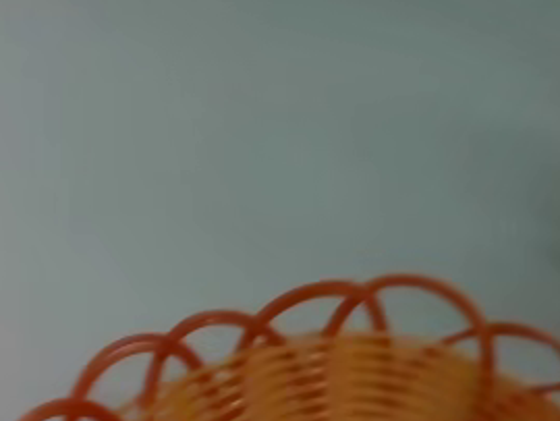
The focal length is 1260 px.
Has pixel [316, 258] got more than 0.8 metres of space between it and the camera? No
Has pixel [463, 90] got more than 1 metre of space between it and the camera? No
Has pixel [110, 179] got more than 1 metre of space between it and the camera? No
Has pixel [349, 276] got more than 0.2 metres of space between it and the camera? Yes
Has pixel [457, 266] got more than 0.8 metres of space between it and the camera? No
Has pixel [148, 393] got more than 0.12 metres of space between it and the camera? Yes
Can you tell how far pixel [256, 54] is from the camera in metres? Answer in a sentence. I'd say 0.572 metres.
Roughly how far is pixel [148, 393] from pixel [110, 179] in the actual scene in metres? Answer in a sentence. My estimate is 0.162 metres.
